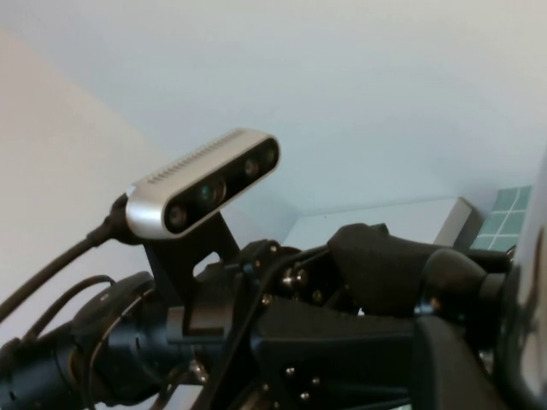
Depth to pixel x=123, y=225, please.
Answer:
About 219 mm
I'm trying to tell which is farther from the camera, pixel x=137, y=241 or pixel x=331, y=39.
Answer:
Pixel x=331, y=39
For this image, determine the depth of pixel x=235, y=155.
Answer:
About 236 mm
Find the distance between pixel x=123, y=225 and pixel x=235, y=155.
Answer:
About 58 mm
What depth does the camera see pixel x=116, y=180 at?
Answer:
About 1099 mm
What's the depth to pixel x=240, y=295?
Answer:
About 208 mm
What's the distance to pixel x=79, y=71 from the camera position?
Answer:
About 1055 mm
